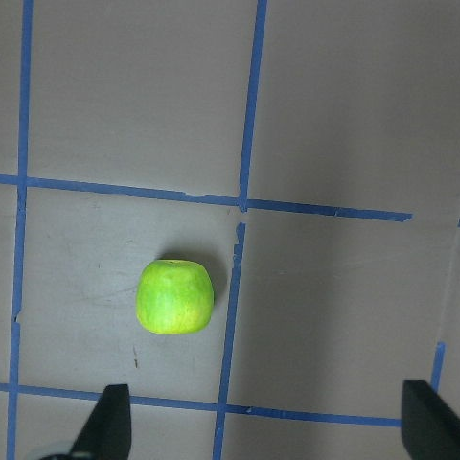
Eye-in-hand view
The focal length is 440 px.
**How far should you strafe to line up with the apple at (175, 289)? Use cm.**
left 6.6

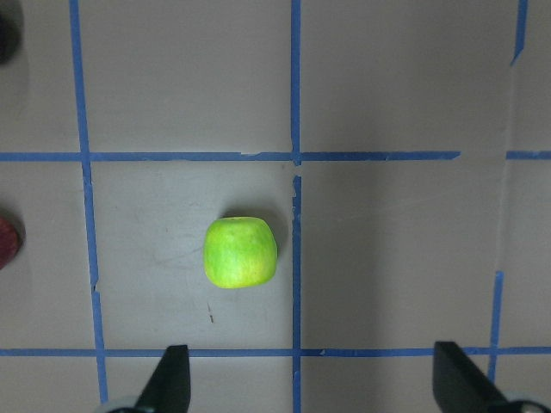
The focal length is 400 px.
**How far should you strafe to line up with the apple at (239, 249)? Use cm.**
left 5.3

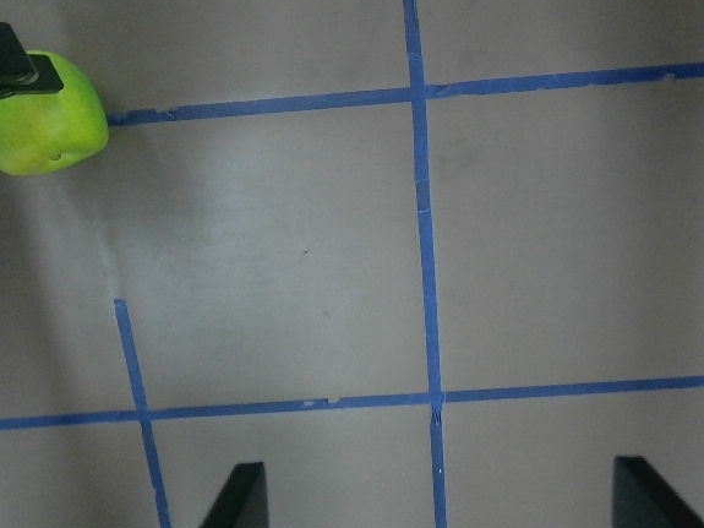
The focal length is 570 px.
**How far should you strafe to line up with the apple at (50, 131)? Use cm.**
left 22.5

